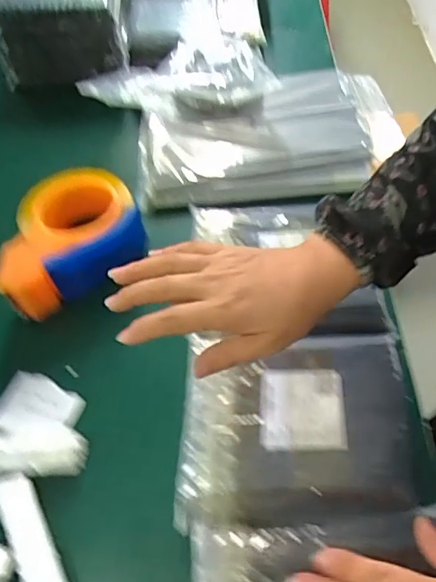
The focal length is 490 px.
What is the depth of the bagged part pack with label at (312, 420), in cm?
39.7
